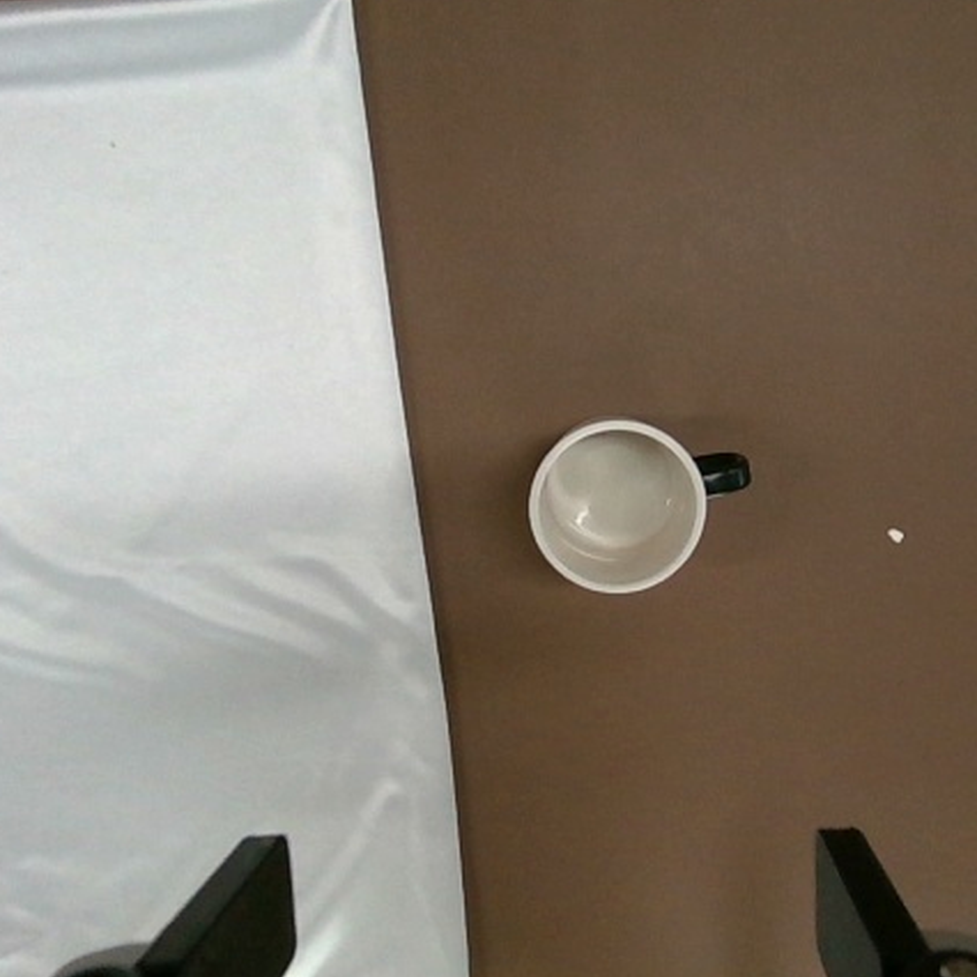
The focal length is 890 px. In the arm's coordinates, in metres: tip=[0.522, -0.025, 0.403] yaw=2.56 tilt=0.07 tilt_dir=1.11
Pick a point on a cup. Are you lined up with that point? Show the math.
Cup: pixel (617, 504)
Spot straight below the gripper: (584, 497)
Offset right in the image ≈ 0.021 m
Offset up in the image ≈ -0.004 m
Image right, in the arm's axes = (cos(yaw), sin(yaw)) = (cos(2.56), sin(2.56)) = (-0.836, 0.549)
Image up, in the arm's axes = (-sin(yaw), cos(yaw)) = (-0.549, -0.836)
Move = offset right * image right + offset up * image up = 0.021 * (-0.836, 0.549) + (-0.004) * (-0.549, -0.836) = (-0.015, 0.015) m
New position = tip + move = (0.522, -0.025) + (-0.015, 0.015) = (0.507, -0.010) m
Distance to move = sqrt((-0.015)^2 + 0.015^2) = 0.021 m
Lined up (within 0.02 m)? 0.021 >= 0.02, so no
